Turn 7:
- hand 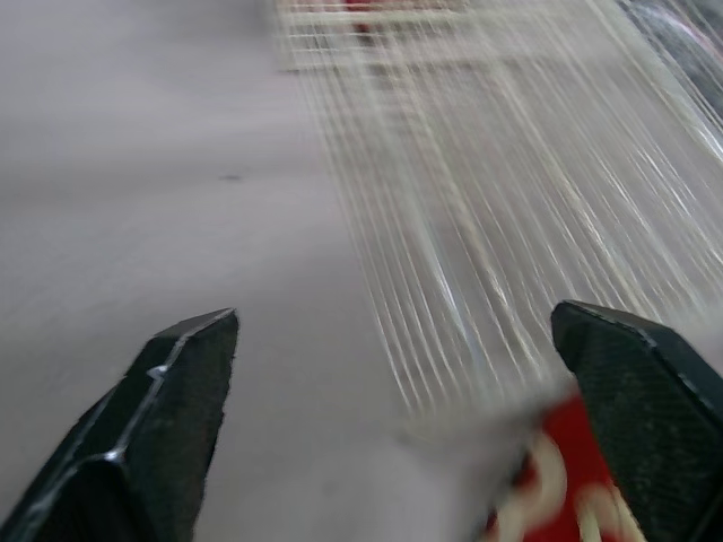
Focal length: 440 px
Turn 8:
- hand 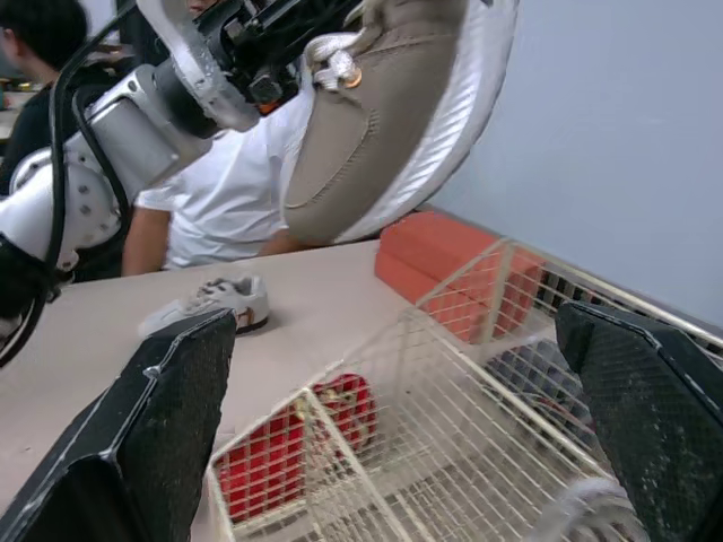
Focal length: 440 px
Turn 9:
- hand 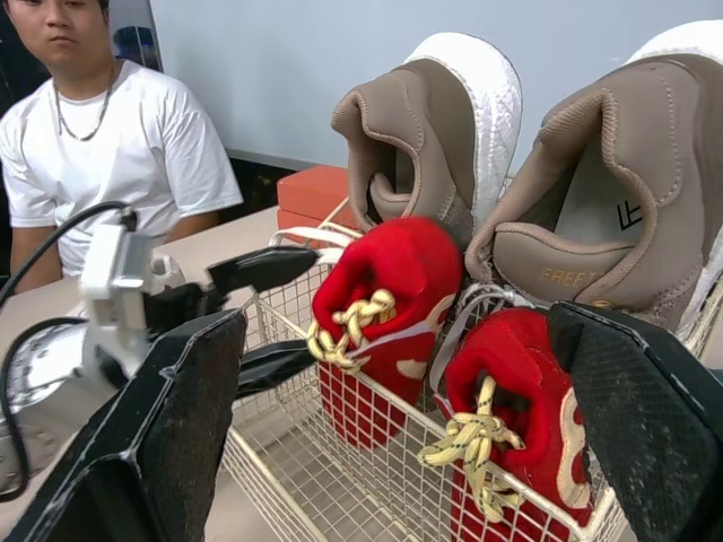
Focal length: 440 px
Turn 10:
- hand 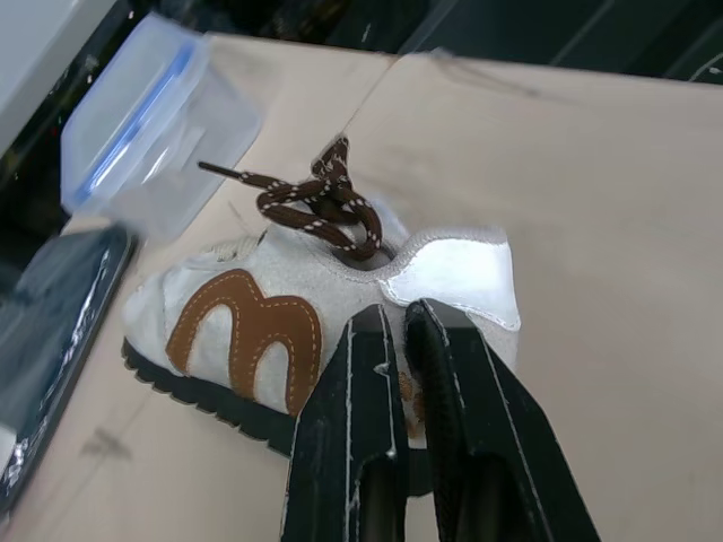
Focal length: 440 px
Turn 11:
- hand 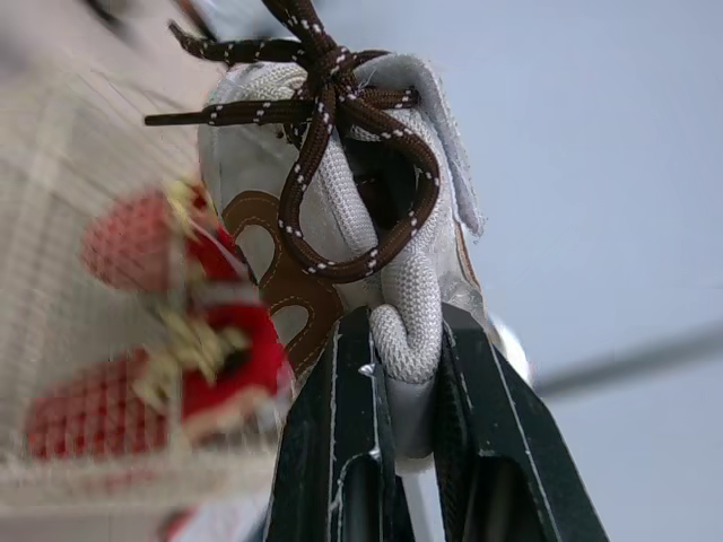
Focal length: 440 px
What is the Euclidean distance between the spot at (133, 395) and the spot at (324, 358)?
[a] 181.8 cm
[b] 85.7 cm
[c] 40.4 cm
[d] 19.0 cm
d
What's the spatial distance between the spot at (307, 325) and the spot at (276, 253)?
2.2 cm
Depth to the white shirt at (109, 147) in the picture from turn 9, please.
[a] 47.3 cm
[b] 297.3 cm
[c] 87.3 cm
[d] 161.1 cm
c
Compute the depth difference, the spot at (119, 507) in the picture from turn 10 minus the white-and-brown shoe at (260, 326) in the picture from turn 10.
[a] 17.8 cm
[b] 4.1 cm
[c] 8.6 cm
c
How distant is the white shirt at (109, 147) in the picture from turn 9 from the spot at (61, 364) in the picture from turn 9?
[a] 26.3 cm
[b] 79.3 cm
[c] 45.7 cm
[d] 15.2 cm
b
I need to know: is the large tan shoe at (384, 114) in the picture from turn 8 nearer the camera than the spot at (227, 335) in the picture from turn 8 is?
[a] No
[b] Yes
a
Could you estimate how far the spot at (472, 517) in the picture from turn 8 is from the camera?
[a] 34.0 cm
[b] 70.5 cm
a
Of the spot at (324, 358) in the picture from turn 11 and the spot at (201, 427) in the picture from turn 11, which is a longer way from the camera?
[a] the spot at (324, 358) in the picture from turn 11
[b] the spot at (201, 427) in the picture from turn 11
b
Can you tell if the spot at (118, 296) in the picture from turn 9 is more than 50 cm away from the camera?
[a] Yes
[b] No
b
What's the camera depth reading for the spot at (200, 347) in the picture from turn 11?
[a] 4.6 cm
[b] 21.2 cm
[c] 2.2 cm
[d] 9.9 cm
b
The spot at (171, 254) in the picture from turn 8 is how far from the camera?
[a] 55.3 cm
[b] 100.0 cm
b
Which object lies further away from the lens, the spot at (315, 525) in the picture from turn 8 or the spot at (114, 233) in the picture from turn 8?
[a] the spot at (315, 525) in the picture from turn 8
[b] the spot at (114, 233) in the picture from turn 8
a
